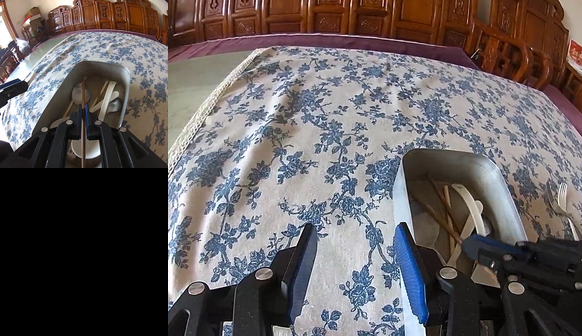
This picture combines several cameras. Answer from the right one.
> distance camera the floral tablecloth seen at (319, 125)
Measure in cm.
33.8 centimeters
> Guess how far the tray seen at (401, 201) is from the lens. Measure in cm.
21.9 centimeters
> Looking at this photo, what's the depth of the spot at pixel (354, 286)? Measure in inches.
7.6 inches
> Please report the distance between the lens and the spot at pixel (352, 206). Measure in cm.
25.3 centimeters
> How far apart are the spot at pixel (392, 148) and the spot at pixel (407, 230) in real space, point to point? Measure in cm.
21.7 centimeters
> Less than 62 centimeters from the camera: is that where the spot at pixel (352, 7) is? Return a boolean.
false
